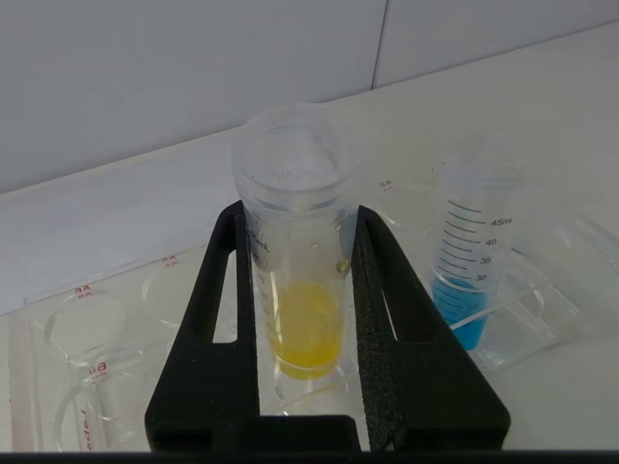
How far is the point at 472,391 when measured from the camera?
7.1 centimetres

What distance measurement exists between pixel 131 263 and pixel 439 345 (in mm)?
220

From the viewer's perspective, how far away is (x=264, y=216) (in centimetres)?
10.7

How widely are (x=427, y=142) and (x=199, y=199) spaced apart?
0.614 ft

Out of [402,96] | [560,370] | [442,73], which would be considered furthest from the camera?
[442,73]

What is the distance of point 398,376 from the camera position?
7.4 cm

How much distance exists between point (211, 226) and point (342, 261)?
172 millimetres

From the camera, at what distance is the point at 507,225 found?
0.152 metres

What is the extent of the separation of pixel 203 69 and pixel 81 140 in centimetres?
10.6

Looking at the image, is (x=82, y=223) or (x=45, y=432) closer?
(x=45, y=432)

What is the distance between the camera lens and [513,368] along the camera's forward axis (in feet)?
0.741

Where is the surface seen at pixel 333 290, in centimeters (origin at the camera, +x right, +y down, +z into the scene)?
(0.7, 1.7, 12.6)

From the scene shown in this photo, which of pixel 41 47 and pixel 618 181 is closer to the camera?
pixel 41 47

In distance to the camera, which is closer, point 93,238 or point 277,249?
point 277,249

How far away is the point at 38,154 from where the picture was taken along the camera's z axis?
288mm

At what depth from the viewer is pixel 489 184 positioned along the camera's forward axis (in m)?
0.149

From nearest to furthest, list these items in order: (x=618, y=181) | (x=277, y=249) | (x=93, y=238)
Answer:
(x=277, y=249) < (x=93, y=238) < (x=618, y=181)

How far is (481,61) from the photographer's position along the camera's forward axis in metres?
0.436

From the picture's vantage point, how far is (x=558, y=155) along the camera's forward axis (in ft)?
1.126

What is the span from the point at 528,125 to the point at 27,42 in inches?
14.97

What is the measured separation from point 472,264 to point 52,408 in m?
0.207

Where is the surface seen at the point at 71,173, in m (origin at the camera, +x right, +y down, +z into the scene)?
(-0.189, -0.047, 0.310)

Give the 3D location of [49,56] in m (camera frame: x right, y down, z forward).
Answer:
(-0.167, -0.113, 0.248)
